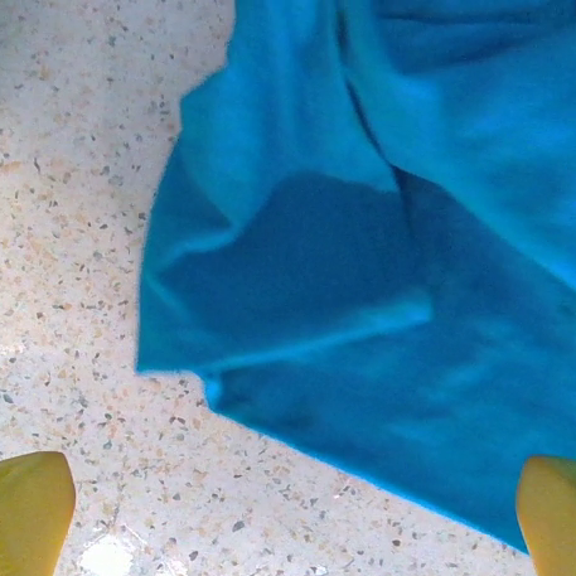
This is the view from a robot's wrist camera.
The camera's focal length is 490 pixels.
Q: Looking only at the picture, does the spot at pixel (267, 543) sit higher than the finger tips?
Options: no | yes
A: no
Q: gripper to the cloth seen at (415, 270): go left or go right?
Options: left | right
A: right
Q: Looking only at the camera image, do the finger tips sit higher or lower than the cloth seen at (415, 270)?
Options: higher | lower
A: lower
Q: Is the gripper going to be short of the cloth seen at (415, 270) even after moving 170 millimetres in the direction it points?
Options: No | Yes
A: No
